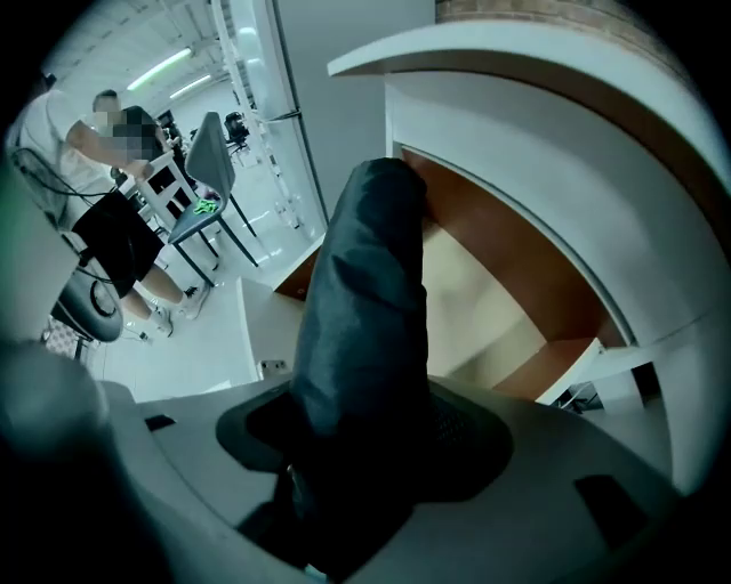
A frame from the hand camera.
**Farther one, the spot at x=376, y=337 or the spot at x=474, y=216? Answer in JSON.**
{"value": "spot at x=474, y=216"}

**Can you tell if the spot at x=489, y=258 is more than 400 mm away from the camera? Answer in JSON.**
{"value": false}

**whats closer to the camera the spot at x=280, y=202 or the spot at x=287, y=324
Answer in JSON.**
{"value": "spot at x=287, y=324"}

